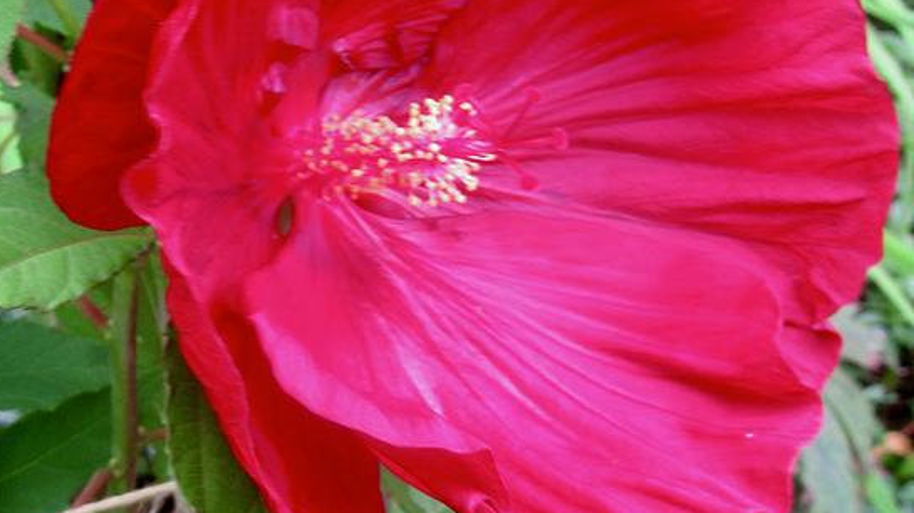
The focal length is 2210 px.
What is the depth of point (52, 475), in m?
0.688
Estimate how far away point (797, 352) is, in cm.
54.0
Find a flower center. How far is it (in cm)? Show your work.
Position in the image: (403, 155)
Edge pixels: (302, 160), (495, 155)
Span in pixels = sqrt((495 - 302)^2 + (160 - 155)^2) = 193 px
True span ≈ 4.9 cm
Depth = focal length * true span / span in pixels = 2210 * 4.9 / 193 = 56.1 cm
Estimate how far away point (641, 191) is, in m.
0.556
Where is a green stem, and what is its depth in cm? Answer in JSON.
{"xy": [121, 431], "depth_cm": 60.9}
